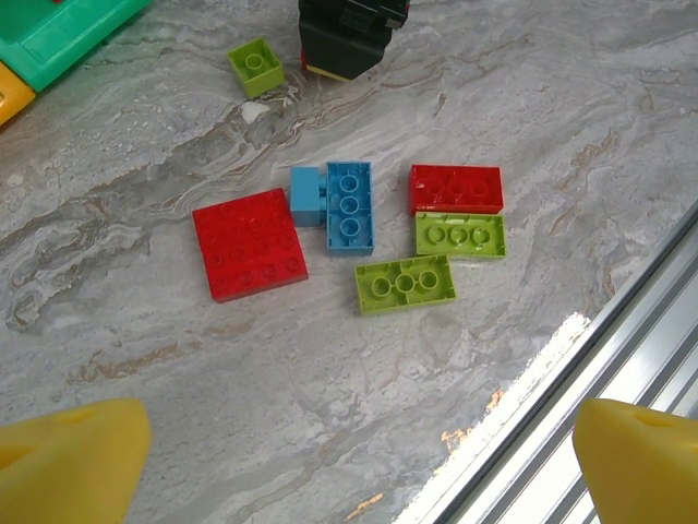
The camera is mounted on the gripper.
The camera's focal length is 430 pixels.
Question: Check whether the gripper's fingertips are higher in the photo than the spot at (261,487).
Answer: Yes.

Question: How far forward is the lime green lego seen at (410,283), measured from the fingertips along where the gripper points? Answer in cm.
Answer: Still 18 cm.

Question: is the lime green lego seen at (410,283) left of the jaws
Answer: no

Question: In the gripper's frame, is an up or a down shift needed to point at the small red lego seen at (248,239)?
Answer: It's down in the gripper's frame.

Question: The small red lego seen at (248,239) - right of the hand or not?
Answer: no

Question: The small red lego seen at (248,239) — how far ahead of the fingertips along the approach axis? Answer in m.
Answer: I'd say 0.20 m.

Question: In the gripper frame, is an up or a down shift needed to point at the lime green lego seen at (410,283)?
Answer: Shift down.

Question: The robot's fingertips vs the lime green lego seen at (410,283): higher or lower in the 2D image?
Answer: The robot's fingertips are lower in the 2D image.

